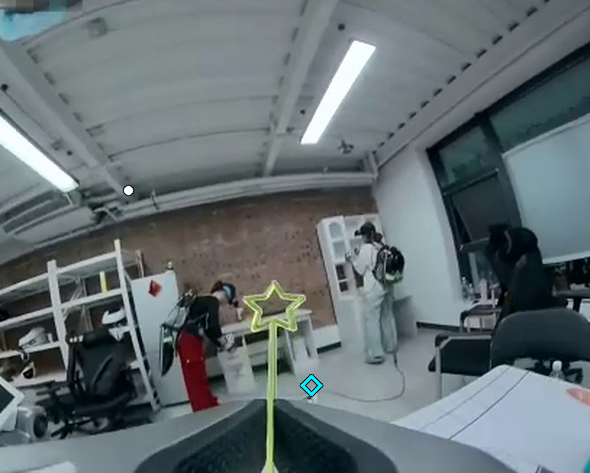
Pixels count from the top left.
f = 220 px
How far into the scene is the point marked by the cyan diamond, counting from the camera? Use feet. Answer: Somewhere near 6.4 feet.
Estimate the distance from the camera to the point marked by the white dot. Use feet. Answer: Somewhere near 8.0 feet.
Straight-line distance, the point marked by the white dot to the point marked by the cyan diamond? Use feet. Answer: I get 10.7 feet.
